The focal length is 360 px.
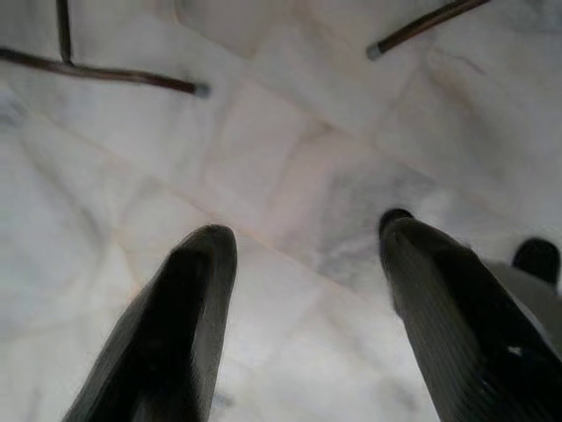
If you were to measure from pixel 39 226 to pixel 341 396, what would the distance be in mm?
754

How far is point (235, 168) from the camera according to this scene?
0.699 meters

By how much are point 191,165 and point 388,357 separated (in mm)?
526

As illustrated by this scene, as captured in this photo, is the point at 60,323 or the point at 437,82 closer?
the point at 437,82

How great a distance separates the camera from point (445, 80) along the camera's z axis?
636mm

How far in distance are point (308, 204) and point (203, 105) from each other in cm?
29.3

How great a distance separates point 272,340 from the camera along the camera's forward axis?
2.266 feet

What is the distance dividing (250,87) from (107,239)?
1.468 feet

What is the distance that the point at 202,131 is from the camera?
718mm

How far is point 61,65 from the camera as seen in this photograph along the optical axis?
659mm

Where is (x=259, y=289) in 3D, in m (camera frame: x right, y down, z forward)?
(-0.047, 0.151, 0.694)

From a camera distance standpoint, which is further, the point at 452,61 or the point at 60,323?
the point at 60,323

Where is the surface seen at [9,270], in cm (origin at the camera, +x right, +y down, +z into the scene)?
(-64.3, 13.6, 83.2)

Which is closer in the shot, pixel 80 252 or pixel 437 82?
pixel 437 82

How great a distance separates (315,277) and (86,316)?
52.9 cm

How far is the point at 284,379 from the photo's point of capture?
68.8 centimetres

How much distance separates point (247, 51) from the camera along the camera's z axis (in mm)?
704

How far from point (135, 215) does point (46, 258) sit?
0.259 m

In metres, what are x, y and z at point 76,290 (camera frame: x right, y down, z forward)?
(-0.466, 0.176, 0.800)

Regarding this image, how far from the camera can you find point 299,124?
67.8 centimetres

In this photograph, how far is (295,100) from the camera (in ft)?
2.225
